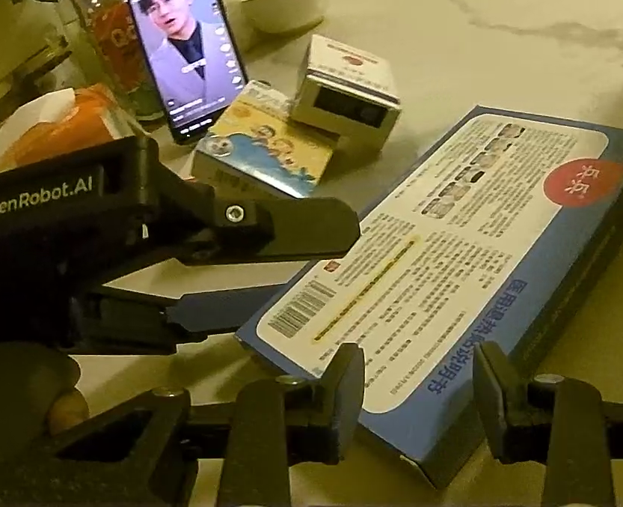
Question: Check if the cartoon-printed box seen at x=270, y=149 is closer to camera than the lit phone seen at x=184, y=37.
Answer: Yes

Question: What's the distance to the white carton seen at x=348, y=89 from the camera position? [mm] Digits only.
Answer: 310

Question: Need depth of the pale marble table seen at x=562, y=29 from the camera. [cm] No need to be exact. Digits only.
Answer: 37

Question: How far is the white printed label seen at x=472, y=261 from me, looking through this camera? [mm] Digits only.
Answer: 203

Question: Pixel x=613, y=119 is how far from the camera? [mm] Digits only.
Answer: 269

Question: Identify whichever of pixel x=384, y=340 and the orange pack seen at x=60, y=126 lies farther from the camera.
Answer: orange pack seen at x=60, y=126

